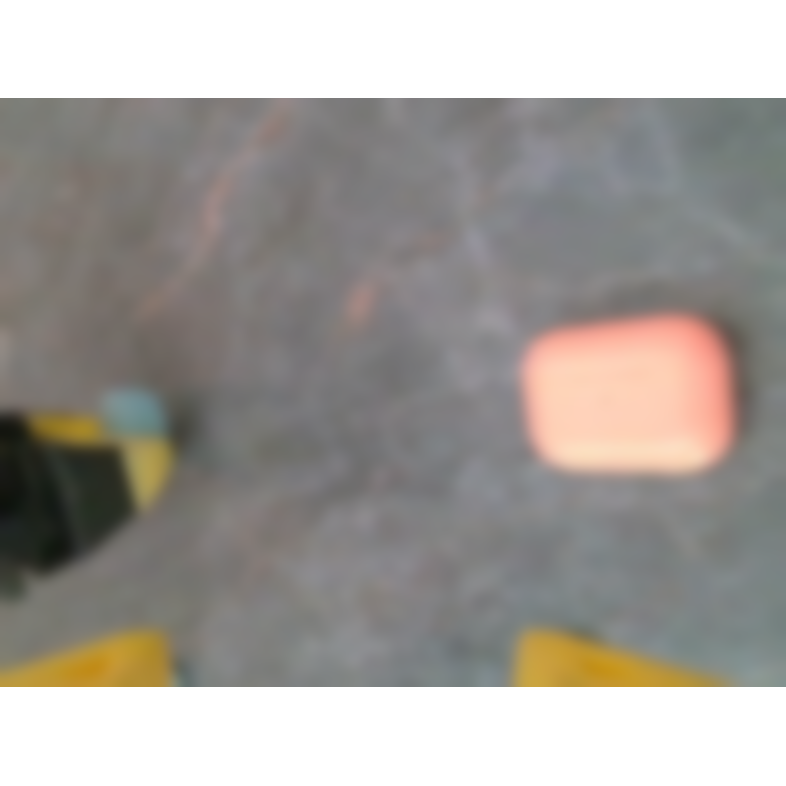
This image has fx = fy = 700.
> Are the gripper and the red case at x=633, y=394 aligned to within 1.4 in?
No.
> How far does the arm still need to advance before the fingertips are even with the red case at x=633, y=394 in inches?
4.4 in.
